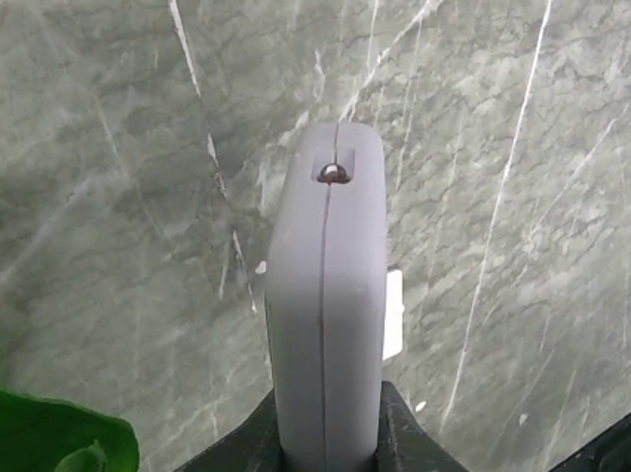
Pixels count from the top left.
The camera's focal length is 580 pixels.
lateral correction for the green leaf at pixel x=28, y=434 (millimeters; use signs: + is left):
58
